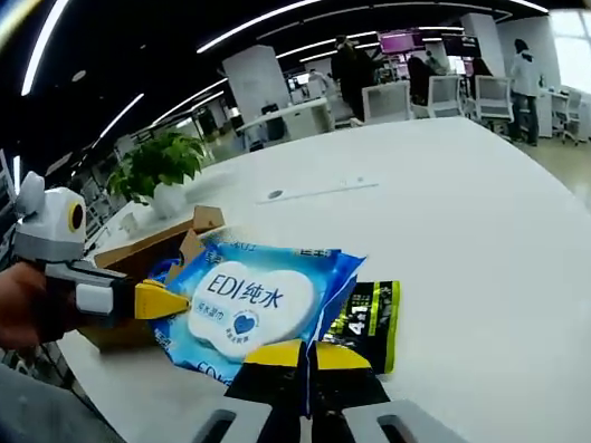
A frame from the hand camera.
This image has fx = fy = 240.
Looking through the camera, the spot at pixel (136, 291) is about 14.8 centimeters away.
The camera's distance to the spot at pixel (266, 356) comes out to 8.7 centimeters.
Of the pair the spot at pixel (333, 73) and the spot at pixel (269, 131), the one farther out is the spot at pixel (269, 131).
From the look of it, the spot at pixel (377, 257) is 30.2 centimeters from the camera.
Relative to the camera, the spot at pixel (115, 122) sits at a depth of 419.5 centimeters.
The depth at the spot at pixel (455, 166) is 43.5 centimeters.
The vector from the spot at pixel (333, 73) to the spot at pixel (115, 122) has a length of 524.5 centimeters.
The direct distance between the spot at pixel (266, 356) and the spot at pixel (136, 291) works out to 12.7 centimeters.
